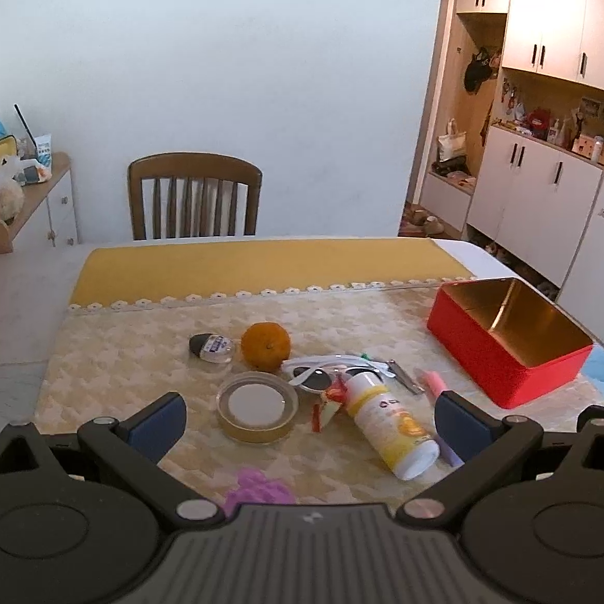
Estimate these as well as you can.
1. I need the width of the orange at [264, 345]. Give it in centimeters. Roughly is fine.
5 cm.
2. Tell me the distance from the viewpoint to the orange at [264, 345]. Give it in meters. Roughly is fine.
0.39 m.
